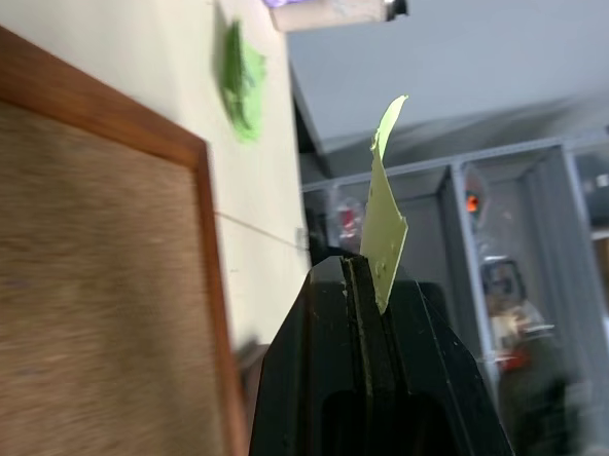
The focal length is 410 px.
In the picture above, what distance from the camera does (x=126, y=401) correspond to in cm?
12.7

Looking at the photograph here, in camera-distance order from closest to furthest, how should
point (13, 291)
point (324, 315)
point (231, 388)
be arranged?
point (324, 315) < point (13, 291) < point (231, 388)

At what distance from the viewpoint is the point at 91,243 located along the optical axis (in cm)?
12.3

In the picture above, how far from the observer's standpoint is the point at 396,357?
2.40 inches

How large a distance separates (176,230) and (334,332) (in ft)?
0.425

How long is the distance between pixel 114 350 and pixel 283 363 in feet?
0.283

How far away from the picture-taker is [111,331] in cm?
12.6

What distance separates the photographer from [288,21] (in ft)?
1.687

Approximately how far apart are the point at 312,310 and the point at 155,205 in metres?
0.116

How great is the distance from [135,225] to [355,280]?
101 millimetres

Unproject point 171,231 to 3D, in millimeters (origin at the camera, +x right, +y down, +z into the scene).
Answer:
(-56, 2, 173)

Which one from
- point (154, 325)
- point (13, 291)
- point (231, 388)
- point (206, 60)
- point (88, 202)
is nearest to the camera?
point (13, 291)

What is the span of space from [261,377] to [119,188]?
10.5 centimetres

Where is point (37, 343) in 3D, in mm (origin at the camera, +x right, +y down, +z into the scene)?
(-66, 29, 99)

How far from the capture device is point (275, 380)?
0.196 feet

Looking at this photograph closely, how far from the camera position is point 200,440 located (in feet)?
0.554

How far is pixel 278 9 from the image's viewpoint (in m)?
0.499

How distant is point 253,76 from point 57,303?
25.6 centimetres

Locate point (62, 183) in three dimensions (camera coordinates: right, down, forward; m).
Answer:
(-0.069, -0.013, 0.116)

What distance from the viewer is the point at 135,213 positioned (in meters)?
0.148

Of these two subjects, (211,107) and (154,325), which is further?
(211,107)

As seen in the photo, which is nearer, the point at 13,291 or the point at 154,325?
the point at 13,291

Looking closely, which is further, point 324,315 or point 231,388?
point 231,388
